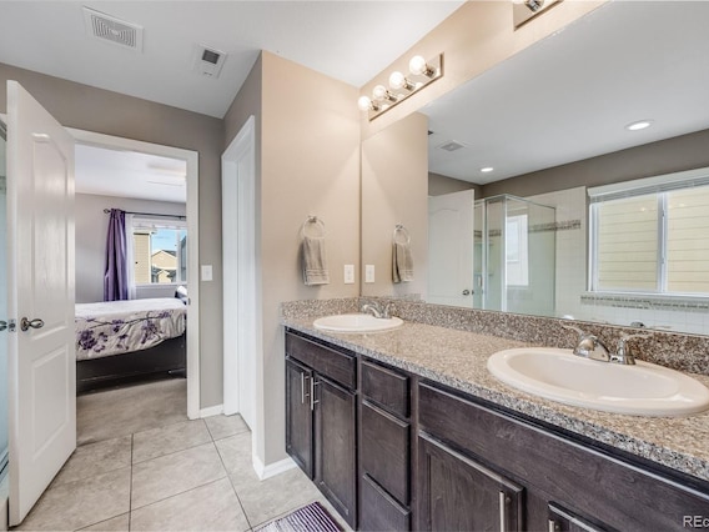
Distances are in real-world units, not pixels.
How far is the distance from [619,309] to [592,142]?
585 millimetres

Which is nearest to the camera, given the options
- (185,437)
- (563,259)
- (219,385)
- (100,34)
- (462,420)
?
(462,420)

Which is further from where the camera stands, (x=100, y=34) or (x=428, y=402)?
(x=100, y=34)

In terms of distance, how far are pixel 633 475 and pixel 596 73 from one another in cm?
121

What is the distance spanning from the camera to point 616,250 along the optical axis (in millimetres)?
1035

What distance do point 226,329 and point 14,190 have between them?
1.49 meters

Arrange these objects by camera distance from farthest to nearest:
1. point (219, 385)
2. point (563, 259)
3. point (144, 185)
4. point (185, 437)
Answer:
point (144, 185) → point (219, 385) → point (185, 437) → point (563, 259)

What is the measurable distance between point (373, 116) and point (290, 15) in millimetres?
697

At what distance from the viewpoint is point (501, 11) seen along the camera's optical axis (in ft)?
4.34

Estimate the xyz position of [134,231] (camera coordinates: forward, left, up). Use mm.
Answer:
(5774, 3849, 604)

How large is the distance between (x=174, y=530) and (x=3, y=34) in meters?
2.59

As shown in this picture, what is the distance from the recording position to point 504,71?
132cm

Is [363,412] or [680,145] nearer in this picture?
[680,145]

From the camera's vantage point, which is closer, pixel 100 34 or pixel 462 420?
pixel 462 420

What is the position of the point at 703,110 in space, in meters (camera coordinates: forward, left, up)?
(0.87, -0.98, 0.44)

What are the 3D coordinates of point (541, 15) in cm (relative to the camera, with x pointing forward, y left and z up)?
(119, -71, 94)

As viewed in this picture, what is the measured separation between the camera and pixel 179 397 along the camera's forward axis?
9.63ft

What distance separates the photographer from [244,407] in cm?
252

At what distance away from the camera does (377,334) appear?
1.48 metres

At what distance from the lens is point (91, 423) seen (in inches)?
96.4

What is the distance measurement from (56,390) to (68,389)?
0.51 feet

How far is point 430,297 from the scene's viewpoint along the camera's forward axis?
1737 mm

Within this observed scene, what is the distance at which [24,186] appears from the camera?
1.57 meters
